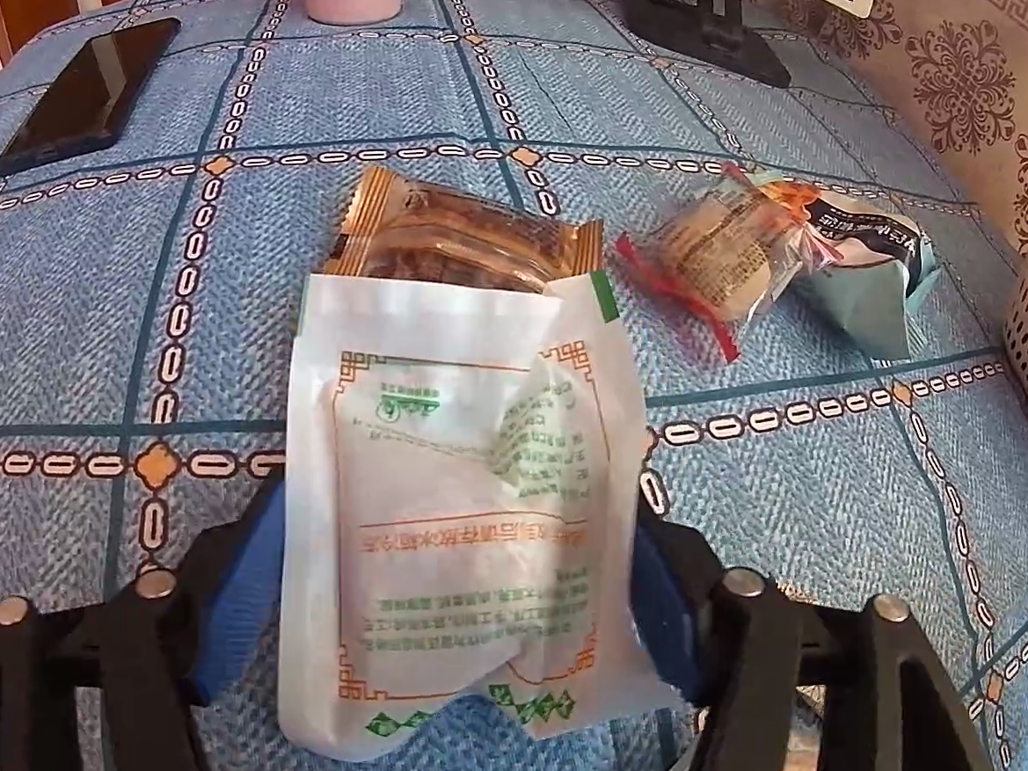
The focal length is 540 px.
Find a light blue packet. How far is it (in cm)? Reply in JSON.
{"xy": [874, 283], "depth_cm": 14.3}
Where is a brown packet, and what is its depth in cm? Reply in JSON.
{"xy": [470, 243], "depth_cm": 15.2}
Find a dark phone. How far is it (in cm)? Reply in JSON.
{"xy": [87, 94], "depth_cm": 22.8}
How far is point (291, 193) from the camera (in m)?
0.189
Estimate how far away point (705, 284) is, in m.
0.155
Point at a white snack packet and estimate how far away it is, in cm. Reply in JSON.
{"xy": [452, 512], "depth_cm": 10.5}
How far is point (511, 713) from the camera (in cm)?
9.2
